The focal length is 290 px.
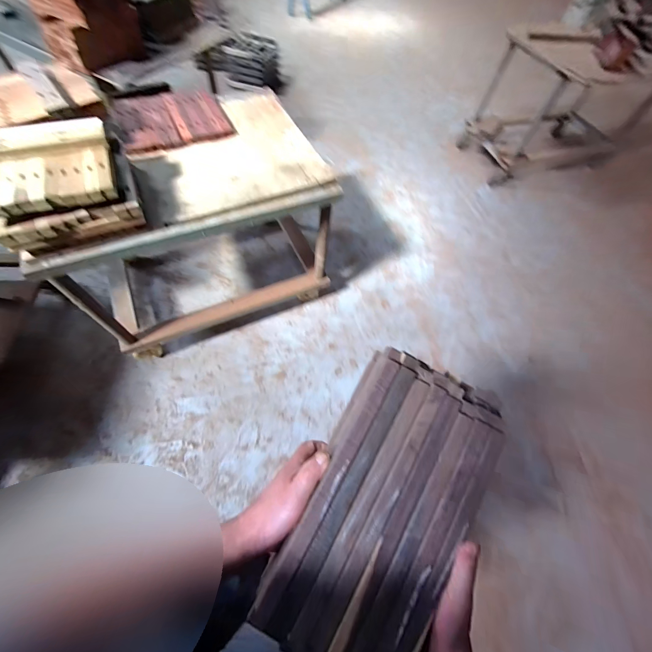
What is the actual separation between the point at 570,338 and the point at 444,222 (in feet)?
3.361

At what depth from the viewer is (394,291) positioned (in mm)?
1704

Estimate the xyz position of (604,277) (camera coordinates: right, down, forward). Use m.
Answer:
(1.656, -0.288, 1.733)

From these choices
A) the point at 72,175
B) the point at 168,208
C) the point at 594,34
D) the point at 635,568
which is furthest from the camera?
the point at 594,34

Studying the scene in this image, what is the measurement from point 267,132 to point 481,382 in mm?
1486

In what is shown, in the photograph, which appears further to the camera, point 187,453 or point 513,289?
point 513,289

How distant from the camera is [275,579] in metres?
0.287

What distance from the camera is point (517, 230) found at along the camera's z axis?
202.6 centimetres

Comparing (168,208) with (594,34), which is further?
(594,34)

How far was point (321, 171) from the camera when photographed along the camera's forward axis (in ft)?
3.461

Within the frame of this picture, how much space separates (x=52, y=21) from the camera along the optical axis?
120.7 cm

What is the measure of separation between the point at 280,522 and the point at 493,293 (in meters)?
1.927

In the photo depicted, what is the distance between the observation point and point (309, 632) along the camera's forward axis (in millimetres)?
280

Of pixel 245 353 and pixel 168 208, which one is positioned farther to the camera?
pixel 245 353

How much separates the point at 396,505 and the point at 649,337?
1.985 m

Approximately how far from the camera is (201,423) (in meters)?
1.288

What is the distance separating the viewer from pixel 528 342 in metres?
1.555

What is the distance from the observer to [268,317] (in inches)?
61.90

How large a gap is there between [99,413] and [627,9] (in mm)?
3489

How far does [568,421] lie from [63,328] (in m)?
2.334

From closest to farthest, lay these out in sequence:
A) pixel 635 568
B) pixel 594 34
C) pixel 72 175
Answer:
1. pixel 72 175
2. pixel 635 568
3. pixel 594 34

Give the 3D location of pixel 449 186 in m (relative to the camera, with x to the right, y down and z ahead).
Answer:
(0.904, -1.016, 2.132)

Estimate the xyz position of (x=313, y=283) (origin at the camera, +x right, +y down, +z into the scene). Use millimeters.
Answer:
(-66, -217, 1498)
